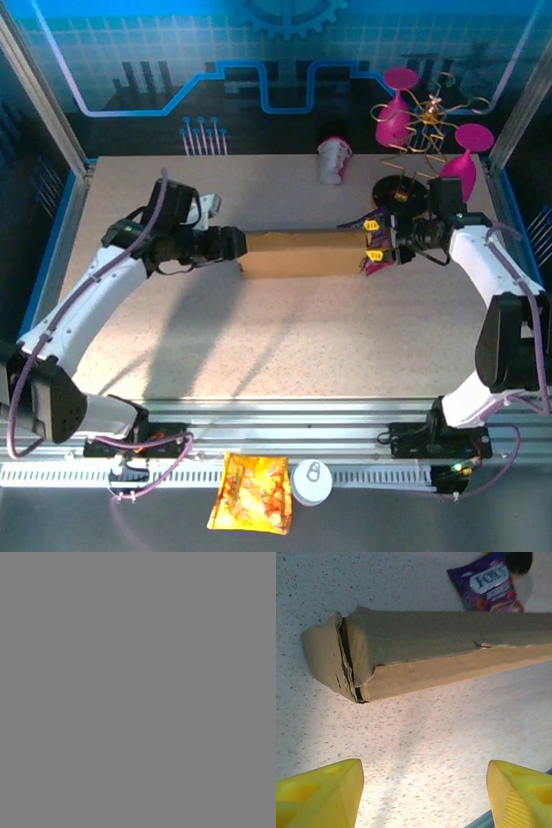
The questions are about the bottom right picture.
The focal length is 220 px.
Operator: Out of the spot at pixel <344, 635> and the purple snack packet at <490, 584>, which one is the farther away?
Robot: the purple snack packet at <490, 584>
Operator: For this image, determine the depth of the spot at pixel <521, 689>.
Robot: 18.9 in
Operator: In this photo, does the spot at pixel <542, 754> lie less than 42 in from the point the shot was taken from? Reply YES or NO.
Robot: YES
